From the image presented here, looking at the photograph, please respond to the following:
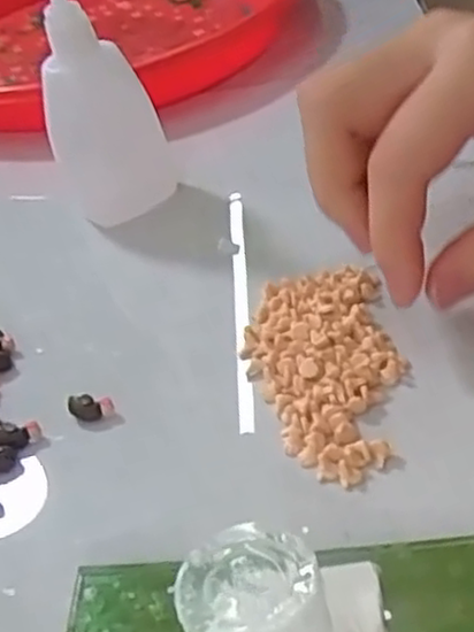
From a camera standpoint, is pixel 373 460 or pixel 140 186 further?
pixel 140 186

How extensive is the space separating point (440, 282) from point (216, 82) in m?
0.232

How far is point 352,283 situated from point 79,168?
0.123 meters

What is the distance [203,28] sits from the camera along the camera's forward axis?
488 millimetres

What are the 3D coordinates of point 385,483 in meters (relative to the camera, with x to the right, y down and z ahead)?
(0.041, 0.046, 0.215)

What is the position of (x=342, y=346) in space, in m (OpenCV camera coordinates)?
(0.034, 0.010, 0.251)

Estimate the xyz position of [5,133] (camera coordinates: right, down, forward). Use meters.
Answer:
(-0.113, -0.090, 0.428)

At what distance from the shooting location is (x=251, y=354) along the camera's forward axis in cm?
26.3

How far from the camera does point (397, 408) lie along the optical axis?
9.21 inches

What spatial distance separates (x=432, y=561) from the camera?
0.187 m

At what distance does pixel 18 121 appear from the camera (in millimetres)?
412

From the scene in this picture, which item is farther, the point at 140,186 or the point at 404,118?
the point at 140,186

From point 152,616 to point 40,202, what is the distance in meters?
0.190

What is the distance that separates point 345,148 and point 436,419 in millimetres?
83

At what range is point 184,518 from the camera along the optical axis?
22.1 cm

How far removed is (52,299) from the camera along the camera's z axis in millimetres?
338

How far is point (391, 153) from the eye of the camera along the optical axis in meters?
0.220

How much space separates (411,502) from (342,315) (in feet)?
0.247

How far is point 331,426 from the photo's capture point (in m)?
0.229

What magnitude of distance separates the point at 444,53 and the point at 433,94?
0.014 metres

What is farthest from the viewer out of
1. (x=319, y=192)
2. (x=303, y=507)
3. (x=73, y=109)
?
(x=73, y=109)

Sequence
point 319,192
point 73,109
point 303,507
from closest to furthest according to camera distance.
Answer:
point 303,507, point 319,192, point 73,109

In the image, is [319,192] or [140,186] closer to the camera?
[319,192]
